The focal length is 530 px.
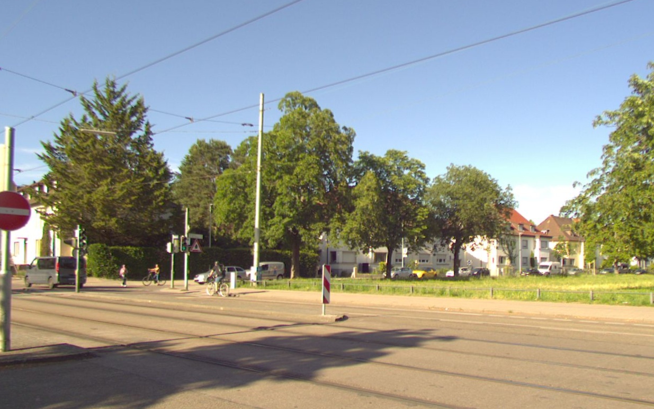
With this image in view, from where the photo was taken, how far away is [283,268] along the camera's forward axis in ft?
169

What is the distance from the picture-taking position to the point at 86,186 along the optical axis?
45.7 m

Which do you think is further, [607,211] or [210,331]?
[607,211]

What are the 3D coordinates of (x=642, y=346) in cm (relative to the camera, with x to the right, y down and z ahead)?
(573, 249, 917)

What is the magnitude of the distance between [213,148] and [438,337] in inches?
2770

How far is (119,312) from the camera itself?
16.2 m

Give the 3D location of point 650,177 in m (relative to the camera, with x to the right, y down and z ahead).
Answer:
(11.61, -0.96, 18.55)

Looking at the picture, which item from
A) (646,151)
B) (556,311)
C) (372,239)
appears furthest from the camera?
(372,239)

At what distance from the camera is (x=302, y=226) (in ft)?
115

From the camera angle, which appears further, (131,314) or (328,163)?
(328,163)

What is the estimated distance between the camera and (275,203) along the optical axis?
37.2 m

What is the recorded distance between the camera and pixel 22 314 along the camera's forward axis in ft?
51.4

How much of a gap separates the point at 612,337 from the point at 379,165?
33.3 meters

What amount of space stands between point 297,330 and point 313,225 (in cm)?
3161

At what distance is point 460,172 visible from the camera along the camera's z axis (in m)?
51.9

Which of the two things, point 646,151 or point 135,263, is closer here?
point 646,151

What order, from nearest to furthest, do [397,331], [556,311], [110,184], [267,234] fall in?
[397,331] < [556,311] < [267,234] < [110,184]

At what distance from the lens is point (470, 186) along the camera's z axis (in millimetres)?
49455

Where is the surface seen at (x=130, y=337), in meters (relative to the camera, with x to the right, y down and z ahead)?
(-3.94, 2.59, 10.63)

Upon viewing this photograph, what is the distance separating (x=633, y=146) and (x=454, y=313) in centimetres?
897

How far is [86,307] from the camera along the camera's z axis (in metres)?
18.4

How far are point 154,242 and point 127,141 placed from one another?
944cm

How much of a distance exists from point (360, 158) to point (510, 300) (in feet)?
81.9
